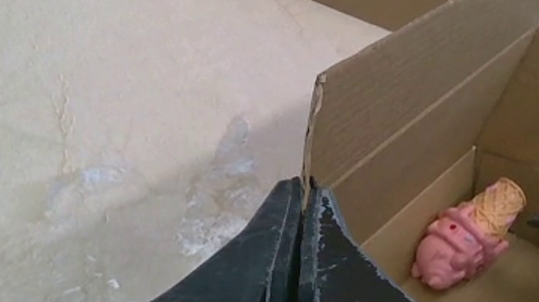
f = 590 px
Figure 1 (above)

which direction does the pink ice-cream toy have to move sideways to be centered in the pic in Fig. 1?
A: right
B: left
B: left
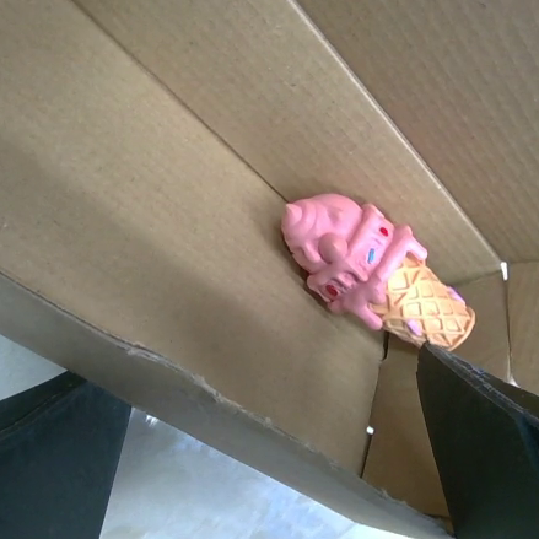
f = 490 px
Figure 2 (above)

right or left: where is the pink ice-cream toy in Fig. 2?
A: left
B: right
B: right
